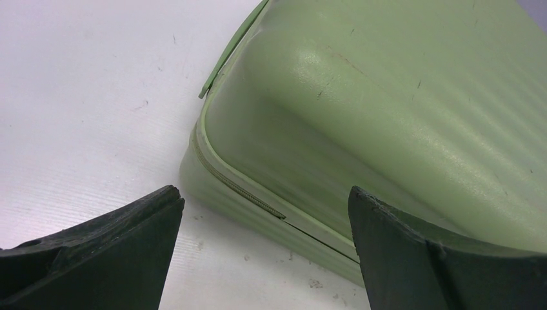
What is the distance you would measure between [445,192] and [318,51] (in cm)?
11.1

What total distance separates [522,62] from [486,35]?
0.184ft

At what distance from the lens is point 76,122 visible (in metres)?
0.306

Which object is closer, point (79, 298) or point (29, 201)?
point (79, 298)

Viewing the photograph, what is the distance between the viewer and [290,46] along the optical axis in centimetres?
14.6

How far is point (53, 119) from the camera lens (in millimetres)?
296

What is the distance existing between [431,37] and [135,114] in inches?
12.48

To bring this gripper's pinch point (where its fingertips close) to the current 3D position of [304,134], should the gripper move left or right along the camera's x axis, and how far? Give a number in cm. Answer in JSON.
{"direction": "right", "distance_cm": 2.4}

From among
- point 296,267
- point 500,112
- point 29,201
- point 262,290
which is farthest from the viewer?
point 296,267

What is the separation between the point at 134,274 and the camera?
0.325ft

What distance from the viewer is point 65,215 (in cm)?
27.2

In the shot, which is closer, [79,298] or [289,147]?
[79,298]

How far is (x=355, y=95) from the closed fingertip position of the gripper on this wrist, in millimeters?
72

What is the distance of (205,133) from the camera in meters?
0.202

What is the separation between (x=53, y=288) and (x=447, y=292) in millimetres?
90

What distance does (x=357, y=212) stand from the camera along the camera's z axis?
13.0 cm

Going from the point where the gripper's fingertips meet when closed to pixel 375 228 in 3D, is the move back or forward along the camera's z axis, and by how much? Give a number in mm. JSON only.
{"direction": "back", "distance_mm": 43}

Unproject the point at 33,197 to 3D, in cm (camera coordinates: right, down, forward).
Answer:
(-23.0, 3.8, 26.6)

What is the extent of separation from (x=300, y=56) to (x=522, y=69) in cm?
25.8

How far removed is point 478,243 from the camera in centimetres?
7.4

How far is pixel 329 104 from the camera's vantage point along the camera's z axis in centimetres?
14.9

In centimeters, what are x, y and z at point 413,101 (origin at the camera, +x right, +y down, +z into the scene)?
(8.6, -3.5, 16.7)

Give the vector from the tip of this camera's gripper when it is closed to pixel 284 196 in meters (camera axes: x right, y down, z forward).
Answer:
(0.014, 0.012, 0.065)

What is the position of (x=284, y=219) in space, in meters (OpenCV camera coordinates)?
(0.011, 0.054, 0.246)

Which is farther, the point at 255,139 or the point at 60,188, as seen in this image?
the point at 60,188

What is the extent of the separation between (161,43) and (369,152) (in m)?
0.352

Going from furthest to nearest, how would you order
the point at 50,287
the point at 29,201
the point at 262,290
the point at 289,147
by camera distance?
the point at 262,290
the point at 29,201
the point at 289,147
the point at 50,287
